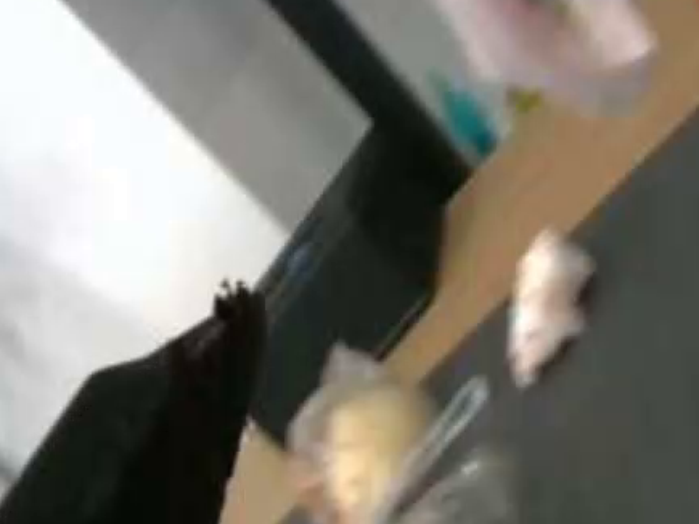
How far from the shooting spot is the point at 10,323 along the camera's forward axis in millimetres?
1010

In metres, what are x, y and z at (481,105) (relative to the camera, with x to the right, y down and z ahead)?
(0.182, -0.159, 1.061)

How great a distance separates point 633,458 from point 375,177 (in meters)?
0.387

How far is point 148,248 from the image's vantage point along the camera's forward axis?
896 millimetres

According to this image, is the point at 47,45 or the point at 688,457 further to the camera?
the point at 47,45

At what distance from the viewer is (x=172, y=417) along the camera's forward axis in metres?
0.102

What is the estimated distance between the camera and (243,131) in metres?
0.866

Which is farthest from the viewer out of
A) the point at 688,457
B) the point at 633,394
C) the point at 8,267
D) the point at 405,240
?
the point at 8,267

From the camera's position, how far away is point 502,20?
6.00 inches

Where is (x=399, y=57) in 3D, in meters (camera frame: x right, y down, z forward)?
(0.070, -0.203, 1.058)

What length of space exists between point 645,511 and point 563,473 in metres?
0.065

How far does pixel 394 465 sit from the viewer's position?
1.570 feet

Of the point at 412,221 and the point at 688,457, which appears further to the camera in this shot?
the point at 412,221

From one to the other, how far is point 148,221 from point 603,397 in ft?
2.005

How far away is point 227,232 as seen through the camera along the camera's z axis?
33.71 inches

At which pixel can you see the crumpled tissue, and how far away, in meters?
[550, 296], 0.419 meters

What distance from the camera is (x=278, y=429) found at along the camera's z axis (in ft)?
2.411

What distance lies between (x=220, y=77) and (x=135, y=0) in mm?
97
